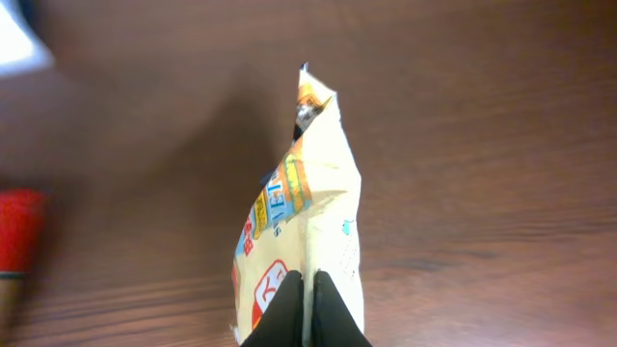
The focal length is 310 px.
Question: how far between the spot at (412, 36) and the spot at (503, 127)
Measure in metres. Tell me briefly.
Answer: Roughly 0.145 meters.

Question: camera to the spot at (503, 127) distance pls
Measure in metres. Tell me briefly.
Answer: Estimated at 0.317 meters.

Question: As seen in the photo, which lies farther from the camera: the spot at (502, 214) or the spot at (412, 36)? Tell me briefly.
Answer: The spot at (412, 36).

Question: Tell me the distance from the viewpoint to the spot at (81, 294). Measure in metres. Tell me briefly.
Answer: Maybe 0.265 meters.

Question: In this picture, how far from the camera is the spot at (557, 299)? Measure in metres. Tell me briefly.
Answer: 0.257 meters or so.

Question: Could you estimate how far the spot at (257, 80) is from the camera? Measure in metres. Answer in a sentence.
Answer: The depth is 0.343 meters.

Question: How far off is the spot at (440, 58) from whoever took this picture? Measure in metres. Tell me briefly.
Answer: Roughly 0.351 meters from the viewpoint.

